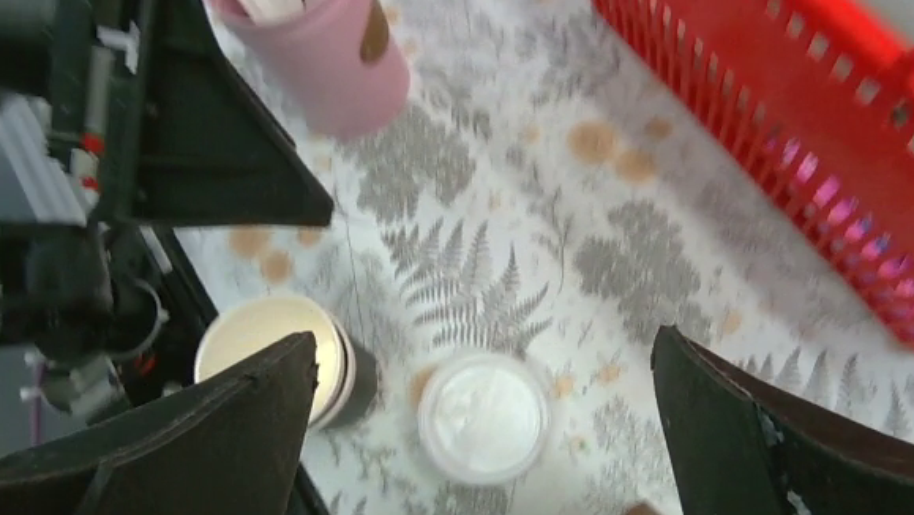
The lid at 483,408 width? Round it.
4 in
